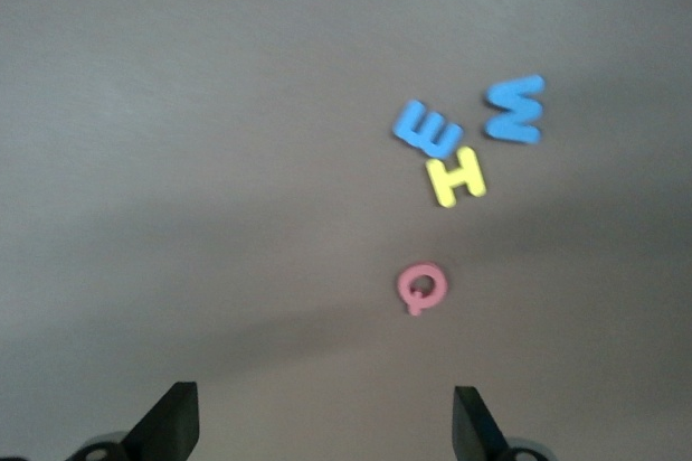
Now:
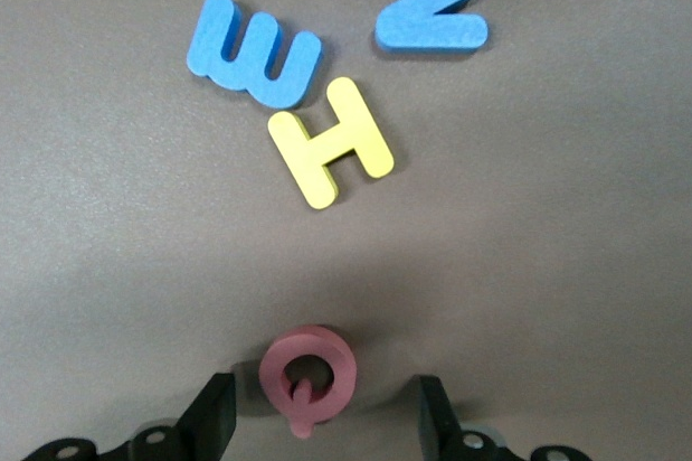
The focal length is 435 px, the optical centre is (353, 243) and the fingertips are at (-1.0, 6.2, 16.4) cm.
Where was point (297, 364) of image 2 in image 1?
[417, 279]
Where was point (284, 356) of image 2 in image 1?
[412, 274]
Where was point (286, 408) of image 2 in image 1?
[408, 300]
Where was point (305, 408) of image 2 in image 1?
[418, 301]
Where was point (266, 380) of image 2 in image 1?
[400, 285]
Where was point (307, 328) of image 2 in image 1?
[427, 262]
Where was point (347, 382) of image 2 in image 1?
[442, 290]
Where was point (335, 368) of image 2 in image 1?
[438, 284]
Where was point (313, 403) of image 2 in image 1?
[422, 299]
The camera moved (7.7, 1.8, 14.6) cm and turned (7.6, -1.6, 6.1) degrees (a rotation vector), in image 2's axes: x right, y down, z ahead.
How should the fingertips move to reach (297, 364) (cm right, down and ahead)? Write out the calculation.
Match in image 1: (417, 279)
Lens distortion: small
With the camera's turn undone = (417, 279) rotated by (-7.6, 1.6, -6.1) degrees = (437, 330)
Parallax in x = 437 - 297 = 140 px
Pixels from centre = 437 - 353 = 84 px
Depth = (focal length × move right - pixels from centre × move ahead) / parallax = (435 × 7.7 - 84 × 14.6) / 140 = (3349.5 - 1226.4) / 140 = 2123.1 / 140 = 15.2 cm
Right of the camera = (x - centre x) × depth / focal length = (297 - 353) × 15.2 / 435 = -2.0 cm
Down from the camera = (y - centre y) × depth / focal length = (364 - 243) × 15.2 / 435 = 4.2 cm
Offset = (right, down, depth) - fingertips = (-2.0, 4.2, 15.2) - (-1.0, 6.2, 16.4) = (-1.0, -2.0, -1.2) cm
Is that point where the fingertips would close? no
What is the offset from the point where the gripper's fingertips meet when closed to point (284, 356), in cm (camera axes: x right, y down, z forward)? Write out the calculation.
Match in image 1: (412, 274)
Lens distortion: small
With the camera's turn undone = (412, 274) rotated by (-7.6, 1.6, -6.1) degrees = (432, 326)
Parallax in x = 432 - 284 = 148 px
Pixels from centre = 432 - 353 = 79 px
Depth = (focal length × move right - pixels from centre × move ahead) / parallax = (435 × 7.7 - 79 × 14.6) / 148 = (3349.5 - 1153.4) / 148 = 2196.1 / 148 = 14.8 cm
Right of the camera = (x - centre x) × depth / focal length = (284 - 353) × 14.8 / 435 = -2.3 cm
Down from the camera = (y - centre y) × depth / focal length = (356 - 243) × 14.8 / 435 = 3.8 cm
Offset = (right, down, depth) - fingertips = (-2.3, 3.8, 14.8) - (-1.0, 6.2, 16.4) = (-1.3, -2.4, -1.6) cm
Is that point where the fingertips would close? no
